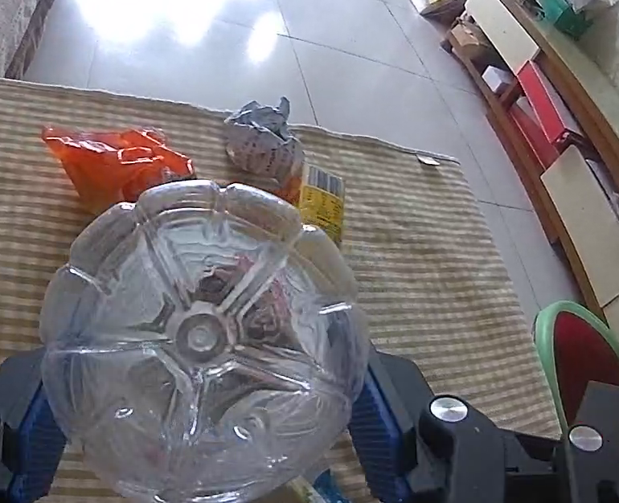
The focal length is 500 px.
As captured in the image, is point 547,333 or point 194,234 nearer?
point 194,234

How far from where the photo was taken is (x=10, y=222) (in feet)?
0.953

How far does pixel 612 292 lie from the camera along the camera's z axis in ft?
4.017

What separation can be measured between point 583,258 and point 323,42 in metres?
1.086

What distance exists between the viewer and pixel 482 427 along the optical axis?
80mm

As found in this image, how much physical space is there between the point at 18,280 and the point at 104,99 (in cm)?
19.3

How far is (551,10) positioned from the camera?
1649 millimetres

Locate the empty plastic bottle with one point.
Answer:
[203,357]

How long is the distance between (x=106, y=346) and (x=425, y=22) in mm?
2386

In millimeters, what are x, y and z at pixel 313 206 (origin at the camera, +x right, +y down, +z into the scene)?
(3, -31, 342)

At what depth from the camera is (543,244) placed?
1447 millimetres

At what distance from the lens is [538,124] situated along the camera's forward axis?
1.527m

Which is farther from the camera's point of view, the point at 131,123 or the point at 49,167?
the point at 131,123

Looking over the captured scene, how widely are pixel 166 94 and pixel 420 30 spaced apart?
140.4 centimetres

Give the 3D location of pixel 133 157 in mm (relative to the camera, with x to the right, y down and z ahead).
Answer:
(-114, -60, 303)

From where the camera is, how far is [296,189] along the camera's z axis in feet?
1.170

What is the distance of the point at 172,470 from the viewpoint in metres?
0.077

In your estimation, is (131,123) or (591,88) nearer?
(131,123)
